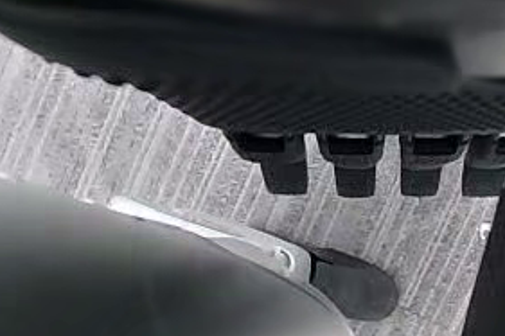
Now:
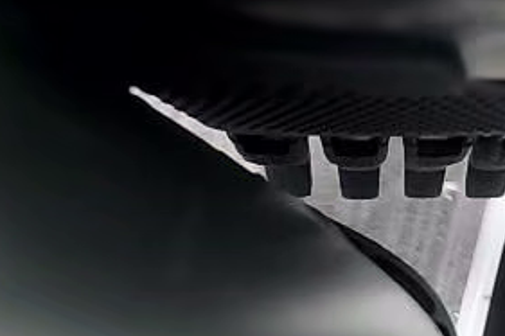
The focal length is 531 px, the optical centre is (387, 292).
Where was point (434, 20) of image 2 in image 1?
on the gripper
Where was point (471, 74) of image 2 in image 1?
on the gripper
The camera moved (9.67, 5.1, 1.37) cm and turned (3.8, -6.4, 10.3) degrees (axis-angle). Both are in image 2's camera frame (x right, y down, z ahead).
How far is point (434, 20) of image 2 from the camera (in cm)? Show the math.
Match in image 1: it moves with the camera, so can't triangulate
Depth by eye ≈ 5.1 cm
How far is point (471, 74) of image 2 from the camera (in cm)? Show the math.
Match in image 1: it moves with the camera, so can't triangulate
Depth by eye ≈ 5.8 cm
